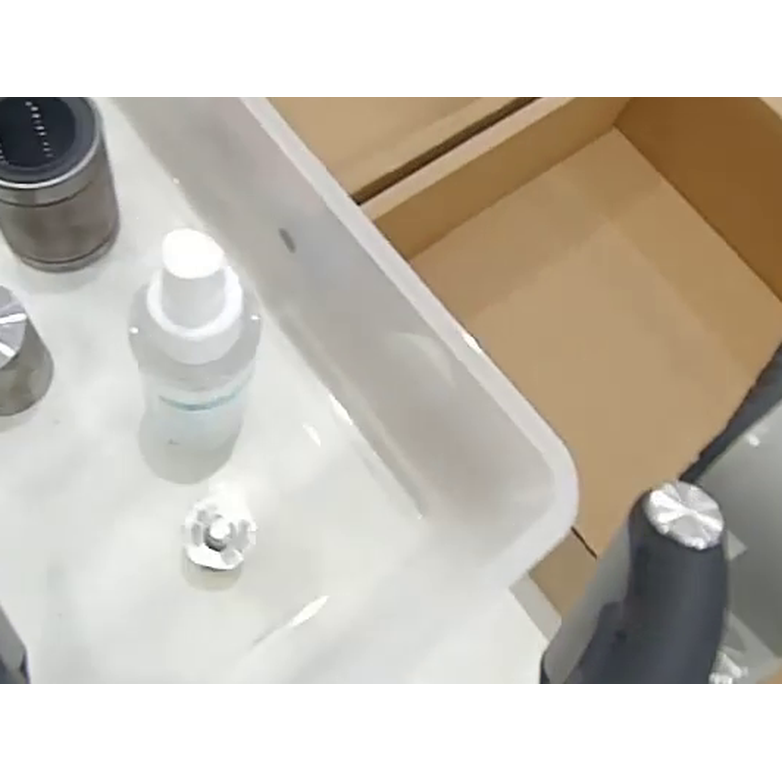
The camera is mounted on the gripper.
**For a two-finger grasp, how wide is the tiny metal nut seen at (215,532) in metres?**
0.028 m

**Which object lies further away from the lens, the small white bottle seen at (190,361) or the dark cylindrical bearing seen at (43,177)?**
The dark cylindrical bearing

